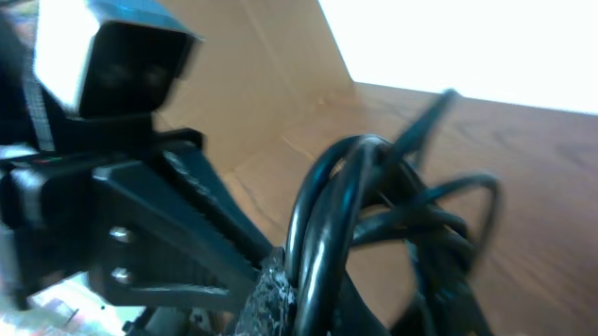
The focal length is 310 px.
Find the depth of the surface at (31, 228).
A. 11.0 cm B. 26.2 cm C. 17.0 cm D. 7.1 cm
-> A
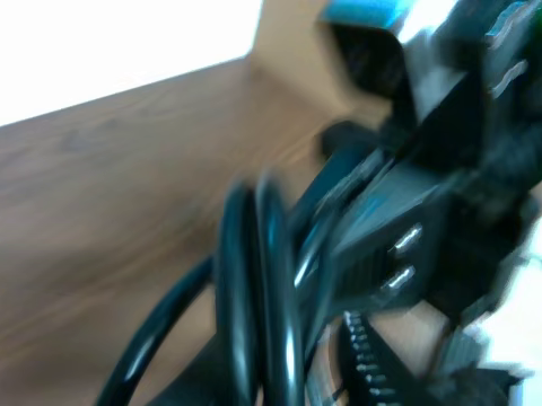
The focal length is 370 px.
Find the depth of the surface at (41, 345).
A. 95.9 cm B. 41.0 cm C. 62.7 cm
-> B
